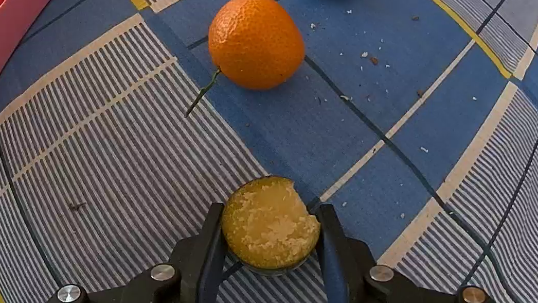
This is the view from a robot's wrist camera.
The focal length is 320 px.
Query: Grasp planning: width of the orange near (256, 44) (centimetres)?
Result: I'd estimate 4.0 centimetres.
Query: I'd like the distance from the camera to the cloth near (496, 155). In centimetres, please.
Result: Approximately 14.3 centimetres.
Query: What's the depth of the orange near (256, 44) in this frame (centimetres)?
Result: Estimated at 11.9 centimetres.
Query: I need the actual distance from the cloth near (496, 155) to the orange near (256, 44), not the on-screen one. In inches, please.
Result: Roughly 5.6 inches.
